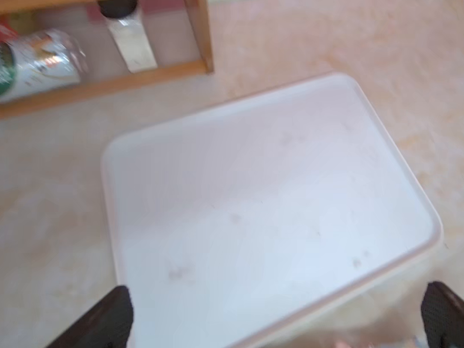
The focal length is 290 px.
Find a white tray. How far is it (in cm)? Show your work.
Location: (268, 203)
Opposite edges: (117, 275), (396, 147)
Size in the image = √((396 − 117)² + (275 − 147)²) = 307 px
Real size ≈ 38.3 cm
Depth = focal length × real size / size in the image = 290 × 38.3 / 307 = 36.2 cm
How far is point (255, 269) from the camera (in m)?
0.326
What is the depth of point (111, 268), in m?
0.314
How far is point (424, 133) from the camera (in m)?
0.442
